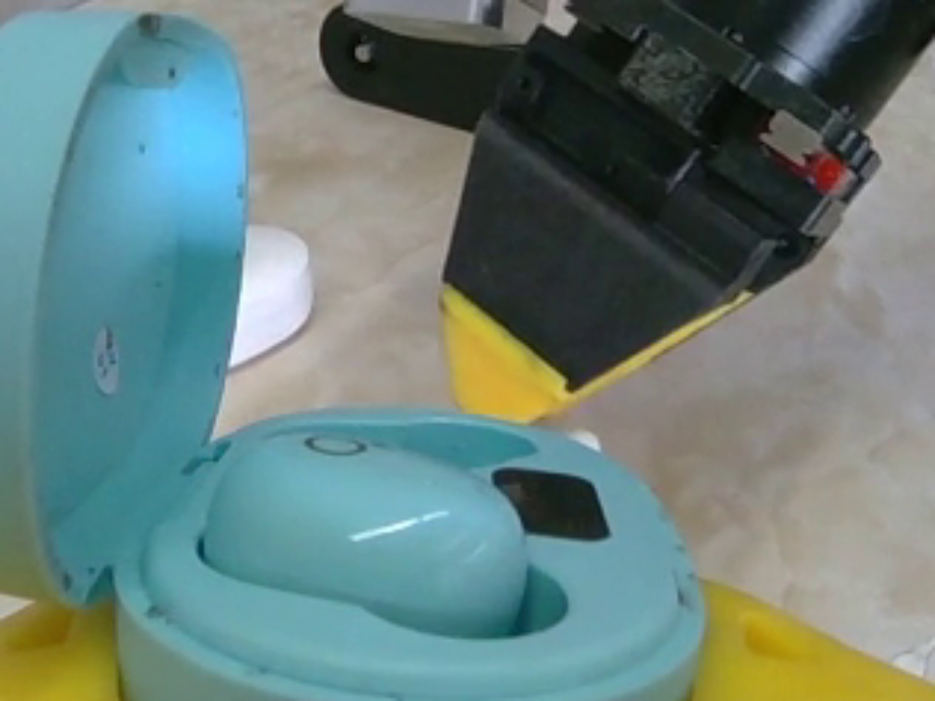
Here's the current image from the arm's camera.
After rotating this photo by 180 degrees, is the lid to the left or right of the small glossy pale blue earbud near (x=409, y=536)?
right
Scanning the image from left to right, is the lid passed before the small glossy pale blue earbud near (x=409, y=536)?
yes
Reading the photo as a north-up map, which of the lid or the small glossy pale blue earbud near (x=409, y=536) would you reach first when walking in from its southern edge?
the small glossy pale blue earbud
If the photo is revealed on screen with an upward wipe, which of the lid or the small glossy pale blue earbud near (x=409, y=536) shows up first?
the small glossy pale blue earbud
